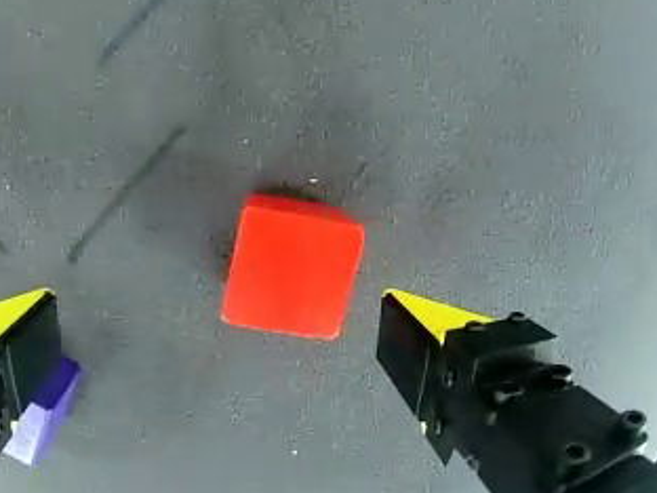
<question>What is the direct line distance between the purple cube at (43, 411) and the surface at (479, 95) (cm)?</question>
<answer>I get 16.8 centimeters.</answer>
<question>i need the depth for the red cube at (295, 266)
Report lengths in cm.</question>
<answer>Depth: 10.5 centimeters.</answer>
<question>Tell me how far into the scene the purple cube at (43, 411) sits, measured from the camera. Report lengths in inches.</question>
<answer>Approximately 4.2 inches.</answer>
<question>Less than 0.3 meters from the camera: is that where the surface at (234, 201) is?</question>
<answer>Yes</answer>
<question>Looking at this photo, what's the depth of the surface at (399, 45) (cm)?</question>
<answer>Roughly 12.8 centimeters from the viewpoint.</answer>
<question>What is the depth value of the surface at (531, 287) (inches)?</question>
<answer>6.2 inches, roughly.</answer>
